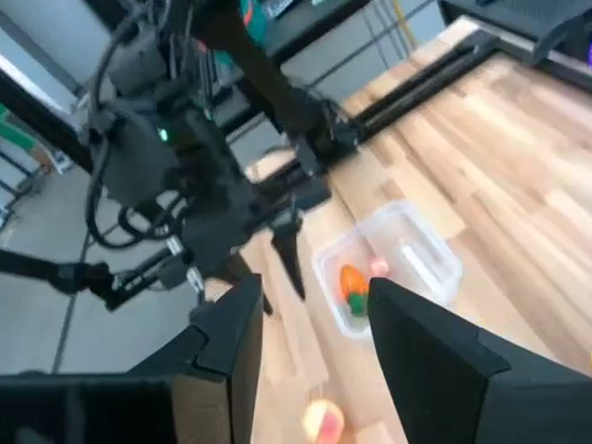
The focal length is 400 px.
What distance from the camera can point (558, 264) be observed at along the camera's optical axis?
19.68 inches

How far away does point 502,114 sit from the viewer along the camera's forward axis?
687 millimetres

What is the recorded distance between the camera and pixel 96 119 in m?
0.281

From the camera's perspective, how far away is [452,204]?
631mm

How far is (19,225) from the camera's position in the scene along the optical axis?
189.10 inches

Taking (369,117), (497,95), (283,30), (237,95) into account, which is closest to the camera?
(497,95)

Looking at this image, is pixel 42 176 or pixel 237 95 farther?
pixel 42 176

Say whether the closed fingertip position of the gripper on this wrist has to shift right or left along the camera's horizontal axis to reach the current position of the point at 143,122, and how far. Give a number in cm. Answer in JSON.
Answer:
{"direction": "left", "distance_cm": 11.1}

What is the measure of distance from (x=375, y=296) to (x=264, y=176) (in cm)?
84.9

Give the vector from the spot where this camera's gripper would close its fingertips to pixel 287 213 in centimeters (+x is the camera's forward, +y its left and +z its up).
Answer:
(24.6, 1.1, 2.6)

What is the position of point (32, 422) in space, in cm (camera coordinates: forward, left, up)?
(3.4, 2.4, -1.8)

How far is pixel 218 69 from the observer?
1.160 metres

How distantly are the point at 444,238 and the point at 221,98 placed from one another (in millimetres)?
833

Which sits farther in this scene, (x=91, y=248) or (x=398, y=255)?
(x=91, y=248)

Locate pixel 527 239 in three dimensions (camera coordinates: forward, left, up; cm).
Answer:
(53.7, -30.1, -2.3)

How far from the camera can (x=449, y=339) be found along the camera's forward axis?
0.072 metres

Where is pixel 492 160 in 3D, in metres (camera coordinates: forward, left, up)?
(0.640, -0.306, 0.095)

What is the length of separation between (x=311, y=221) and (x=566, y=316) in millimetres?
428

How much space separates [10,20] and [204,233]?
256.92 inches

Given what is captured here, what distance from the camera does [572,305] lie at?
465 millimetres

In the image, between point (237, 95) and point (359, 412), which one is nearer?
point (359, 412)

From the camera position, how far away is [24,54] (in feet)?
16.558

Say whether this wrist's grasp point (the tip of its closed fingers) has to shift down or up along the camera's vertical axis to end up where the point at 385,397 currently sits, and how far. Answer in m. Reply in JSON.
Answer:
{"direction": "down", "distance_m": 0.201}

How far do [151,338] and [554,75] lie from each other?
6.940 ft

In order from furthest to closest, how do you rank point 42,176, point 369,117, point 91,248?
point 42,176 > point 91,248 > point 369,117

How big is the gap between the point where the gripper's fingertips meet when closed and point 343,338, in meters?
0.502

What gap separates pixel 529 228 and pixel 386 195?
233 mm
